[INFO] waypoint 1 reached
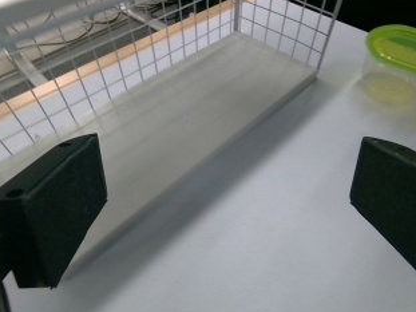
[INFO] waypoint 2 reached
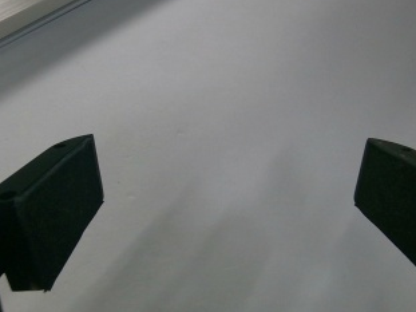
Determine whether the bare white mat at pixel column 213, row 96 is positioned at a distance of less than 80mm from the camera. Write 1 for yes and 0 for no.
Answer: 0
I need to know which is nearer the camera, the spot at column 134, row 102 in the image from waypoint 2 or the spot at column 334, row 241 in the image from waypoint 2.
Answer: spot at column 334, row 241 in the image from waypoint 2
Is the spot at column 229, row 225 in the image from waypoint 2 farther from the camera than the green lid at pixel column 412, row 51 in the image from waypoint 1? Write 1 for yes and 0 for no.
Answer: 0
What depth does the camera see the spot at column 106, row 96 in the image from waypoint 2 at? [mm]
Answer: 171
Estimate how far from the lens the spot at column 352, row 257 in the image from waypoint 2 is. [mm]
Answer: 123
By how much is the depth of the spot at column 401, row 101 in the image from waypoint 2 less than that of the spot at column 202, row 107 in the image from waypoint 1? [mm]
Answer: 185
